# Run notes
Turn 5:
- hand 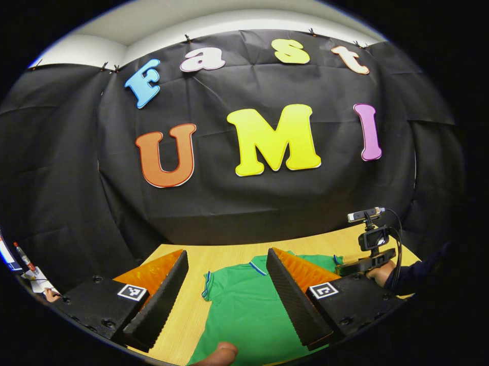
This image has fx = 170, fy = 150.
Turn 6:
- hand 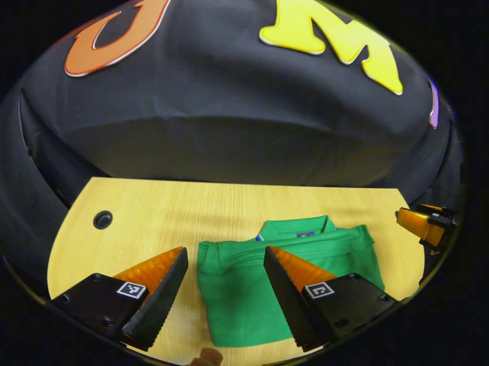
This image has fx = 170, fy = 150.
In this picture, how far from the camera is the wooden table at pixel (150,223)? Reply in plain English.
It's 27.2 centimeters away.

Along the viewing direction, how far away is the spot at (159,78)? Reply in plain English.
16.3 centimeters, roughly.

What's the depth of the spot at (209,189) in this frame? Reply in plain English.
Depth: 35.7 centimeters.

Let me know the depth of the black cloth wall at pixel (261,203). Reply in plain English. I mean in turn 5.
63.9 centimeters from the camera.

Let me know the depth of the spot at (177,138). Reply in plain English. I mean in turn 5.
Roughly 62.9 centimeters.

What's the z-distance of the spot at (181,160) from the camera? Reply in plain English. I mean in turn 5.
Around 63.4 centimeters.

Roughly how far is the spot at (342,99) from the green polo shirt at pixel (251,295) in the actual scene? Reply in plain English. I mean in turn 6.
Around 37.0 centimeters.

